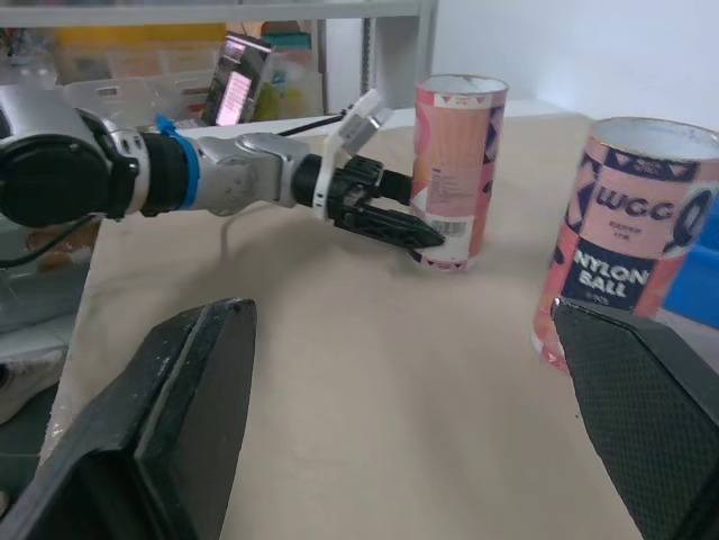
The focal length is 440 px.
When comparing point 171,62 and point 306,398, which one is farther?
point 171,62

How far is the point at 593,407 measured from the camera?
0.085 m

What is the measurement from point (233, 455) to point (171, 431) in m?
0.024

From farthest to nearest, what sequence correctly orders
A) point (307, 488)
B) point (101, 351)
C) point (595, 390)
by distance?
point (101, 351)
point (307, 488)
point (595, 390)

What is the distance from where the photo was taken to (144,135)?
315 mm

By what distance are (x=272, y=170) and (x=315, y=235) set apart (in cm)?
7.5

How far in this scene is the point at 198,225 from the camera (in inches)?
16.41

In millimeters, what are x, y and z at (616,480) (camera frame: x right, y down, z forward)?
(46, 37, 78)

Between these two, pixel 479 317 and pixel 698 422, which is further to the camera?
pixel 479 317

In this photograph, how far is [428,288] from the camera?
35.2 cm

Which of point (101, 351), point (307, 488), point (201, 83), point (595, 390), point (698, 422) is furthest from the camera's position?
point (201, 83)

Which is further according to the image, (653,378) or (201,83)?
(201,83)

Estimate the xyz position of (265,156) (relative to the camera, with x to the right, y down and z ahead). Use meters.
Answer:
(-0.080, -0.096, 0.362)

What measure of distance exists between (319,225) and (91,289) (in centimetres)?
20.0

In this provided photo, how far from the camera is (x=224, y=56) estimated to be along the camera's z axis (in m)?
1.070

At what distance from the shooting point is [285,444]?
0.231 metres

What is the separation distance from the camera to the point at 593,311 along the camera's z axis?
0.087 meters

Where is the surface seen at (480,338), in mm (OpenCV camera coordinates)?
(84, 46, 308)

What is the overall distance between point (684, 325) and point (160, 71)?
125.5 cm

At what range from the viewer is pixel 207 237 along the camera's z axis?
0.400 m

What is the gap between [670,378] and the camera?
0.065 metres

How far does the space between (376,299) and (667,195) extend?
19.6 cm

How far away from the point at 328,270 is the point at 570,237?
0.190 m
